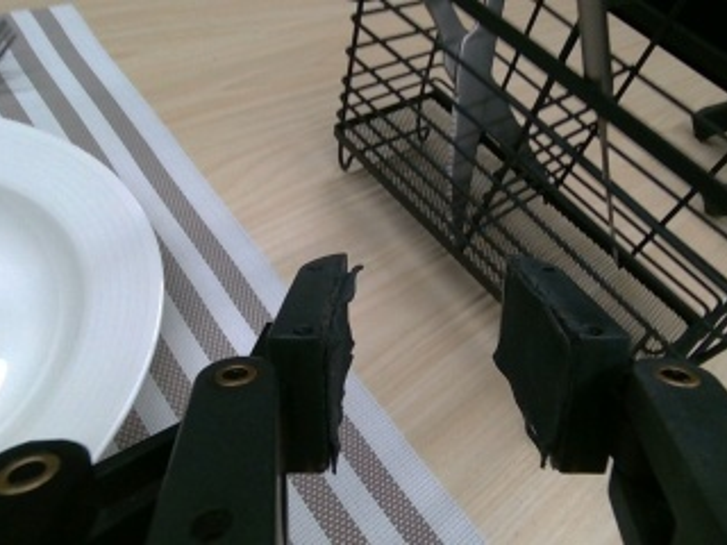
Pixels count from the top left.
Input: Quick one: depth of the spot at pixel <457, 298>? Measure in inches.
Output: Roughly 10.1 inches.
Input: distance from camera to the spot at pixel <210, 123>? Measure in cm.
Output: I'd estimate 30.0 centimeters.
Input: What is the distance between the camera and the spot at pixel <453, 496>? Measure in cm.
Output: The camera is 19.9 centimeters from the spot at pixel <453, 496>.
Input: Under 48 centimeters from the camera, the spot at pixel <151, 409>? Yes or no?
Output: Yes.
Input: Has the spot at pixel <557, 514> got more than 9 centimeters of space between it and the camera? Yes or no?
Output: Yes.
